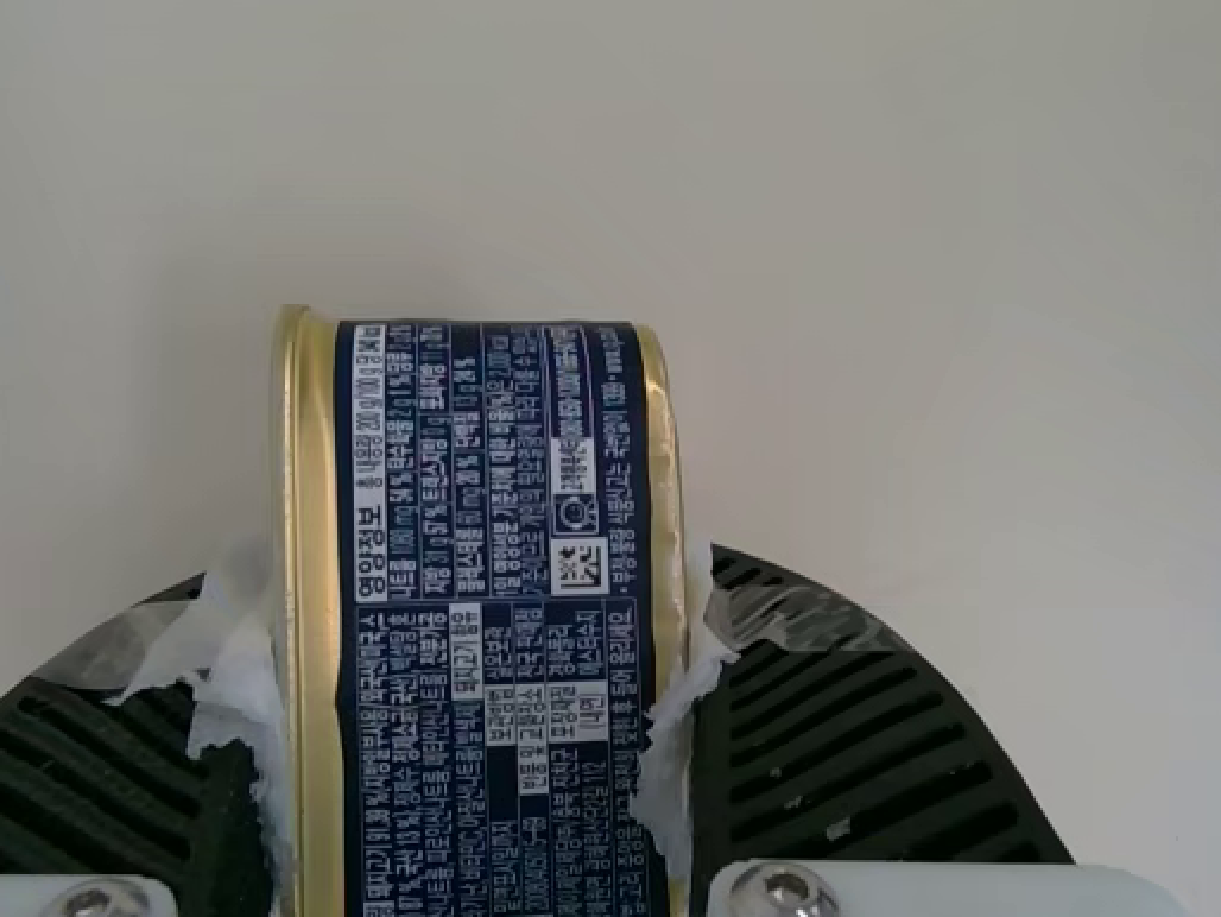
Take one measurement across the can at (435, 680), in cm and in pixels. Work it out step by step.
True size ~ 4.2 cm
Opposite edges: (283, 683), (668, 677)
Apparent size = sqrt((668 - 283)**2 + (683 - 677)**2) = 385 px
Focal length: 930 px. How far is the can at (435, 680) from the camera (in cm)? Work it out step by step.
Depth = focal length * true size / apparent size = 930 * 4.2 / 385 = 10.1 cm
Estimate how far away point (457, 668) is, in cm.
10.2
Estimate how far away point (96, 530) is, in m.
0.204
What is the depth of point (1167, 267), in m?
0.220
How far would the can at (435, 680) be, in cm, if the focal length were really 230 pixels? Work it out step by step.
Depth = focal length * true size / apparent size = 230 * 4.2 / 385 = 2.5 cm
